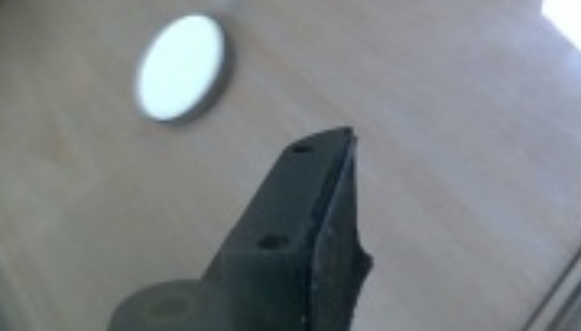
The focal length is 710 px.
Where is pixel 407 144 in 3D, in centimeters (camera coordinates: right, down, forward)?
(2.9, -0.5, 16.9)

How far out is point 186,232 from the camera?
21.1cm

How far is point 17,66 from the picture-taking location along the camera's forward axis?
305 millimetres

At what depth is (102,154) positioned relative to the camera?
249 millimetres

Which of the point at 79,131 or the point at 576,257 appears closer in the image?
the point at 576,257

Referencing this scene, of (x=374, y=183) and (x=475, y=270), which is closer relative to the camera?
(x=475, y=270)

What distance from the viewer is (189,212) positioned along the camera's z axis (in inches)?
8.37

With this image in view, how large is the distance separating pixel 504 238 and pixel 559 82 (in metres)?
0.036

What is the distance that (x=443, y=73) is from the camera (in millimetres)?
168

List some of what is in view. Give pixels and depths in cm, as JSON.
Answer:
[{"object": "disc", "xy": [183, 69], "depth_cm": 22.7}]

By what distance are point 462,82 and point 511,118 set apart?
0.017 metres

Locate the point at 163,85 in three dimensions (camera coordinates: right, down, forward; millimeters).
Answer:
(-37, -25, 230)

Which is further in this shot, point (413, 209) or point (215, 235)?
point (215, 235)

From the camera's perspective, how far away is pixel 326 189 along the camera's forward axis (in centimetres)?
8.5

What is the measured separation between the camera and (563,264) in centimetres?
13.5

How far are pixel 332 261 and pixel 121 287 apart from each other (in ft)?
0.492

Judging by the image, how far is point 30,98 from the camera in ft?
0.954
